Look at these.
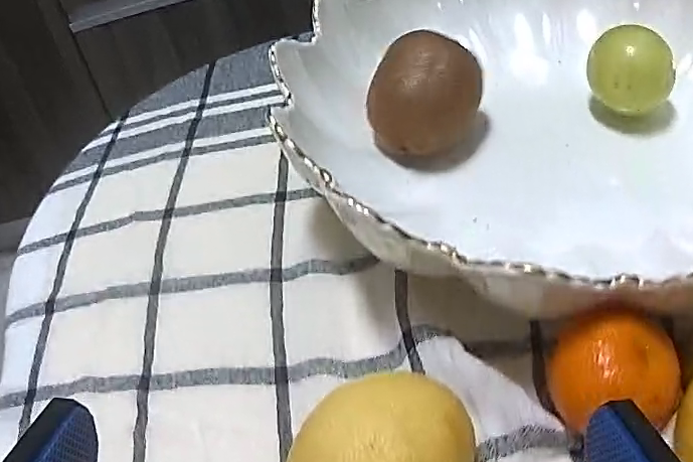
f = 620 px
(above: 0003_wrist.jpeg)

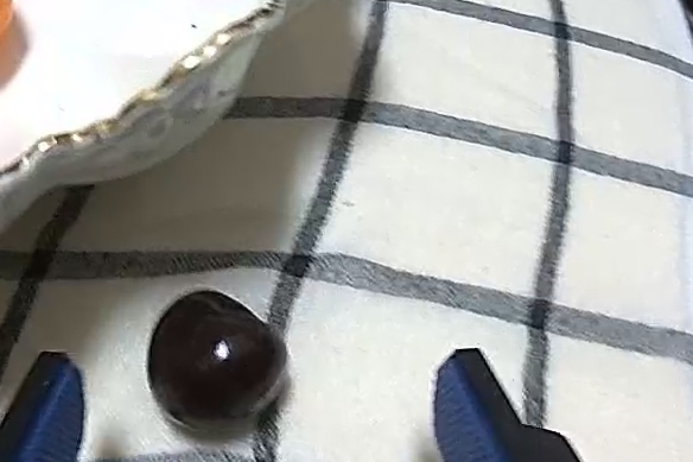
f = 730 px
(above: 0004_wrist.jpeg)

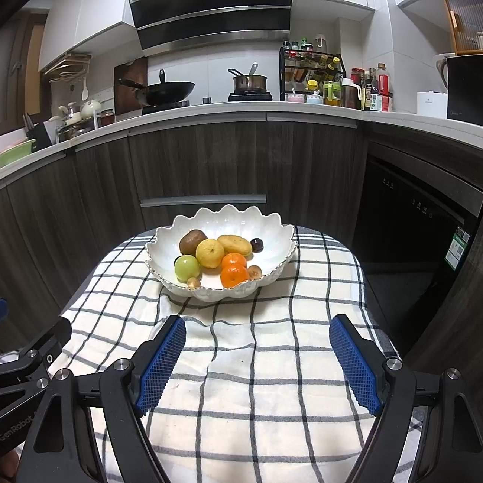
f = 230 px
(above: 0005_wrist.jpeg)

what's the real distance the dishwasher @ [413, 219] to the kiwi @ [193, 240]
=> about 556 millimeters
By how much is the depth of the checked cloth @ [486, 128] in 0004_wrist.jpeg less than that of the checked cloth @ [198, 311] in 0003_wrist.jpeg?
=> 73 millimeters
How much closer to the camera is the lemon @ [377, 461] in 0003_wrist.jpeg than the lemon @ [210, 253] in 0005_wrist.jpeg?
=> 244 millimeters
